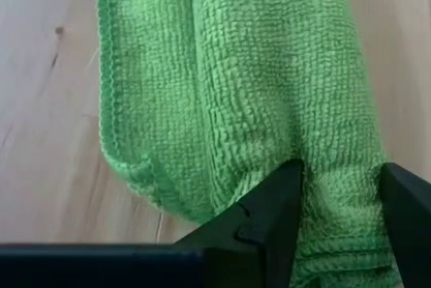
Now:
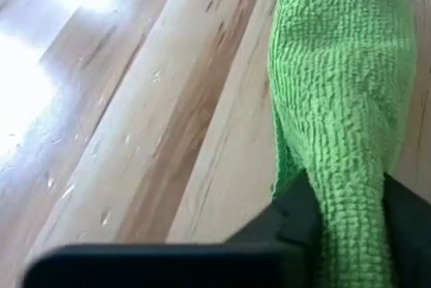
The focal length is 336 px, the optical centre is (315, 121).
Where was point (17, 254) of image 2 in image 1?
out of view
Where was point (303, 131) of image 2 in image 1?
moved
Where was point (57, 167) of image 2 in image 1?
out of view
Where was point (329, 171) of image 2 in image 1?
moved
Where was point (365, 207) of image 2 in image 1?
moved
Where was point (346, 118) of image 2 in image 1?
moved
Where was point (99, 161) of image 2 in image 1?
out of view
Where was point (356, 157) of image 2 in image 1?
moved
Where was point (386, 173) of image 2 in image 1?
on the gripper
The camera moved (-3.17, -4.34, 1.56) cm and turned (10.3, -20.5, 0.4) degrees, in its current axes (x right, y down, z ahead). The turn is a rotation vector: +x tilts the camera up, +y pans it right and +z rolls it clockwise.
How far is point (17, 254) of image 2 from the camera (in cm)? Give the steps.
Same point in image 1: out of view, so can't triangulate
Depth ≈ 12.3 cm
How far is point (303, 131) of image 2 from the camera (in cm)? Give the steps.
Same point in image 1: it moved, so can't triangulate
Depth ≈ 10.0 cm
